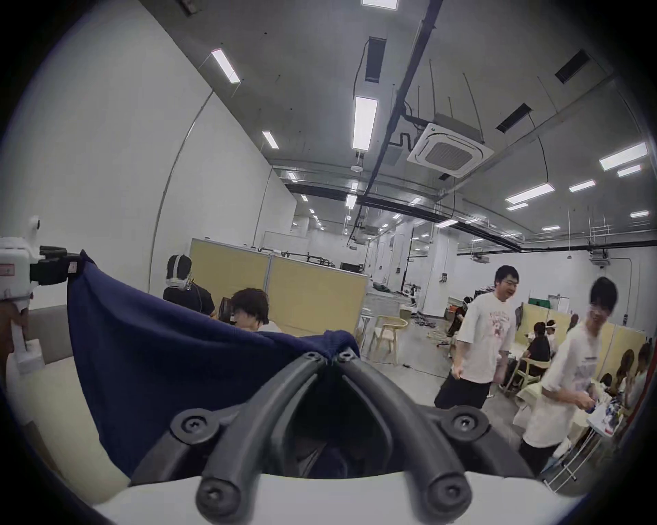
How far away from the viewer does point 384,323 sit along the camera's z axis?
2.99 meters

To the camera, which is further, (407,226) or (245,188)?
(407,226)

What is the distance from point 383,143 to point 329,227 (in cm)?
416.8

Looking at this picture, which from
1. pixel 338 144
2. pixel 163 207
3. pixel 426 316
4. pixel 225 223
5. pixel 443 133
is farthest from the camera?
pixel 426 316

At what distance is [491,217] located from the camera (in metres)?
6.13

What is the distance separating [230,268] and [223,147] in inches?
62.81

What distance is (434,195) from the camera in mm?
5896

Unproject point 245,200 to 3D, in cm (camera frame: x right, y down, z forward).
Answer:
(-140.1, -105.3, 299.5)

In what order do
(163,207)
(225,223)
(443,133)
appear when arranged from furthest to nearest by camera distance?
(225,223)
(443,133)
(163,207)

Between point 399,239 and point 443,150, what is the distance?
503.2 cm

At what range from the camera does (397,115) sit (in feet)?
6.93

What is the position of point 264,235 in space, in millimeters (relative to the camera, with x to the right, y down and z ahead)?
(-1391, -596, 4052)

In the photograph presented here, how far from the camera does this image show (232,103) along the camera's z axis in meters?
3.89

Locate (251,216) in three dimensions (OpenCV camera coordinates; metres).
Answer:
(-1.418, -0.851, 3.340)

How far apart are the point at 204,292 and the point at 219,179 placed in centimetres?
159.9

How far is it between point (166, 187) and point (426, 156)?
11.002ft

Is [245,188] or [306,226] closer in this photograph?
[245,188]

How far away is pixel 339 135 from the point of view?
513.2 centimetres

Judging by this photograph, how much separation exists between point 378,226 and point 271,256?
5743 millimetres

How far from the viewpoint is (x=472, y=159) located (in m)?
2.04

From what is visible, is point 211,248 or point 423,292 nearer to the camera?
point 211,248

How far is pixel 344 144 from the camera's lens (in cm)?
553.5

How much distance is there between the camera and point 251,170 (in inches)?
114.37
